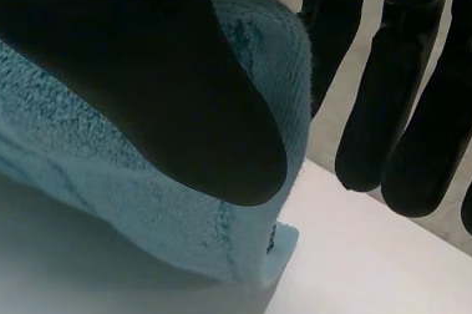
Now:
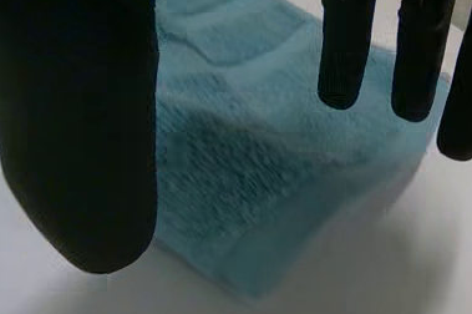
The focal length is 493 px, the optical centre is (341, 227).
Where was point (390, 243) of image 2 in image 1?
out of view
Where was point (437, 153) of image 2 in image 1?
out of view
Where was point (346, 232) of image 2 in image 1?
out of view
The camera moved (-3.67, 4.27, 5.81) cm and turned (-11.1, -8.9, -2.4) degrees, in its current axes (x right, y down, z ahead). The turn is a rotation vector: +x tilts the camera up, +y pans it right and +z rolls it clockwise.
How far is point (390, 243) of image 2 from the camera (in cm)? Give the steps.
In image 1: out of view, so can't triangulate
Depth: about 21.1 cm
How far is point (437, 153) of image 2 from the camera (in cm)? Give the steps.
In image 1: out of view, so can't triangulate
Depth: about 29.7 cm
